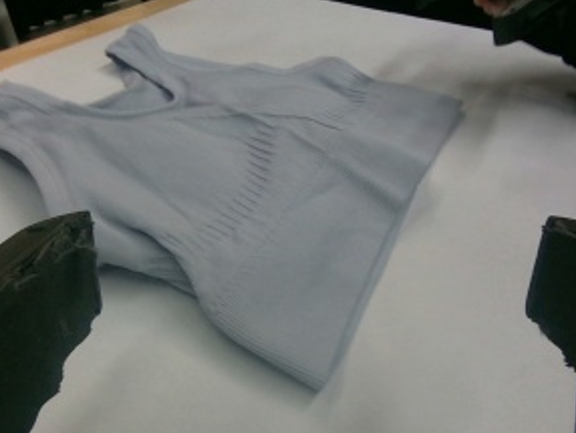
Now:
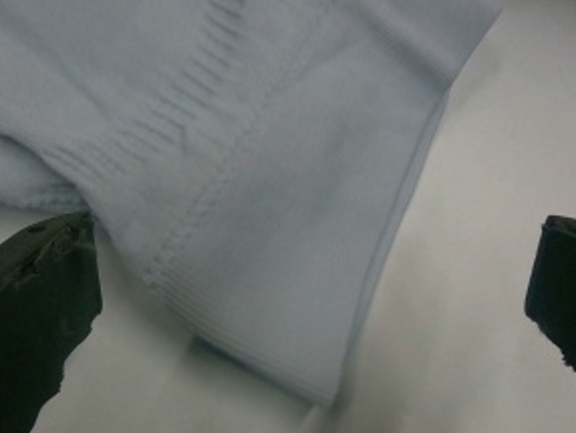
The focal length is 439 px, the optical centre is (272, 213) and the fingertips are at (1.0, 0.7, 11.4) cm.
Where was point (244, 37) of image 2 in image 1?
[270, 180]
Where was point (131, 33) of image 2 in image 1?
[205, 179]
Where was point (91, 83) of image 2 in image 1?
[181, 205]
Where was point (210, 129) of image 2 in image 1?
[250, 230]
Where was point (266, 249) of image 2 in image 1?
[284, 298]
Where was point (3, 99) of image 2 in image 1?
[137, 210]
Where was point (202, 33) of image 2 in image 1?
[245, 179]
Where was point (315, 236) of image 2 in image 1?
[315, 293]
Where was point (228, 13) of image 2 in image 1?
[260, 168]
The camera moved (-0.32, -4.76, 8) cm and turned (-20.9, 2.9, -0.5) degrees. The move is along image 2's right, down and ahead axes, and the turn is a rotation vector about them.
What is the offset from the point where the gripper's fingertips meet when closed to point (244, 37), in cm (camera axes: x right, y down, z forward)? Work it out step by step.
Match in image 1: (270, 180)
Lens distortion: small
With the camera's turn undone = (270, 180) rotated by (20.9, -2.9, 0.5) degrees = (247, 6)
Shift in y = 6 − 37 = -31 px
Pixels from centre = 6 − 213 = -207 px
Depth = (focal length × move down − pixels from centre × move ahead) ÷ shift = (439 × (-4.76) − (-207) × 8) ÷ (-31) = (-2089.64 − (-1656)) ÷ (-31) = -433.64 ÷ (-31) = 14.0 cm
Right of the camera = (x − centre x) × depth ÷ focal length = (244 − 272) × 14.0 ÷ 439 = -0.9 cm
Down from the camera = (y − centre y) × depth ÷ focal length = (37 − 213) × 14.0 ÷ 439 = -5.6 cm
From the fingertips = (right, down, depth) − fingertips = (-0.9, -5.6, 14.0) − (1.0, 0.7, 11.4) = (-1.9, -6.3, 2.6) cm
Between the fingers? no
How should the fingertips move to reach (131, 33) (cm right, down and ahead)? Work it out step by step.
Match in image 1: (205, 179)
Lens distortion: small
With the camera's turn undone = (205, 179) rotated by (20.9, -2.9, 0.5) degrees = (175, 3)
Shift in x = 175 − 131 = 44 px
Pixels from centre = 175 − 272 = -97 px
Depth = (focal length × move right − pixels from centre × move ahead) ÷ shift = (439 × (-0.32) − (-97) × 8) ÷ 44 = (-140.48 − (-776)) ÷ 44 = 635.52 ÷ 44 = 14.4 cm
Right of the camera = (x − centre x) × depth ÷ focal length = (131 − 272) × 14.4 ÷ 439 = -4.6 cm
Down from the camera = (y − centre y) × depth ÷ focal length = (33 − 213) × 14.4 ÷ 439 = -5.9 cm
From the fingertips = (right, down, depth) − fingertips = (-4.6, -5.9, 14.4) − (1.0, 0.7, 11.4) = (-5.6, -6.6, 3.0) cm
Between the fingers? no
